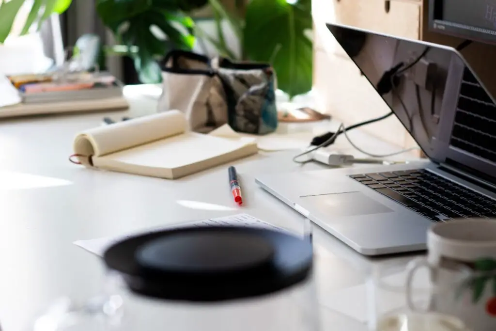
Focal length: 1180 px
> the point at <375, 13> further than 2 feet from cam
Yes
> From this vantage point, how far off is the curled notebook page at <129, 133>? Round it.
Its depth is about 5 feet.
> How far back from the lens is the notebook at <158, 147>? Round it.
About 5 feet from the camera.
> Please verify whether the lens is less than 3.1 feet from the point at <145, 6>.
No
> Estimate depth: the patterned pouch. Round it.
It's 5 feet away.
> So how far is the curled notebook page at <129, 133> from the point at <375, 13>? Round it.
Roughly 1 foot in a straight line.
